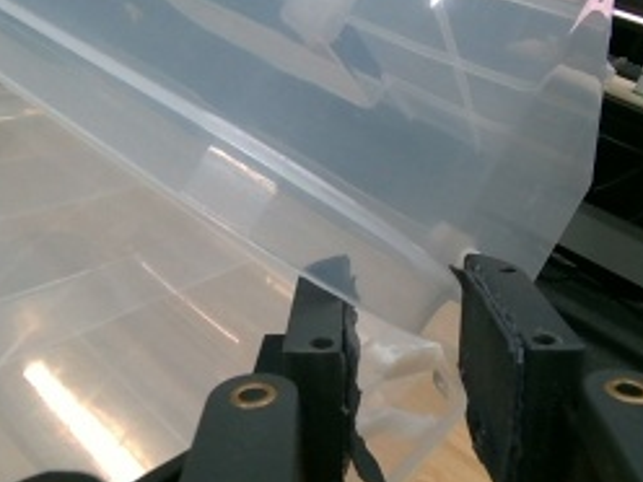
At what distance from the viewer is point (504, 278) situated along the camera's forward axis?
95 mm

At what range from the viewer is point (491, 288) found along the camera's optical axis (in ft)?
0.30

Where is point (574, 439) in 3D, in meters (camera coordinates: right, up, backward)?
(0.034, -0.027, -0.072)

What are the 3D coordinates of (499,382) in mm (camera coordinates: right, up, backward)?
(26, -21, -81)

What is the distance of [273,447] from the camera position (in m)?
0.06

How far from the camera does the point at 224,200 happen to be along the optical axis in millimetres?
113

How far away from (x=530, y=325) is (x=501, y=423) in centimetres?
1.5

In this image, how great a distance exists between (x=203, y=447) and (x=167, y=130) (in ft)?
0.27

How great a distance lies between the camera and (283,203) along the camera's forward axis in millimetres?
112

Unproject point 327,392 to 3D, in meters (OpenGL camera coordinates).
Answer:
(0.001, -0.021, -0.078)

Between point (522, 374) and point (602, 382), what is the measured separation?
0.40 inches

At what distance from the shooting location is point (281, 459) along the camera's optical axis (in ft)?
0.20

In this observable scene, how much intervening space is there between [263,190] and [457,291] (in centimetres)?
4.3

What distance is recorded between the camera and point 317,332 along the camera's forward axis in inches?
3.29

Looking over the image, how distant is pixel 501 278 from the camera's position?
95 millimetres

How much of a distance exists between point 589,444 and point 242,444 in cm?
4.2

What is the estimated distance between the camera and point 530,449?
0.07 metres
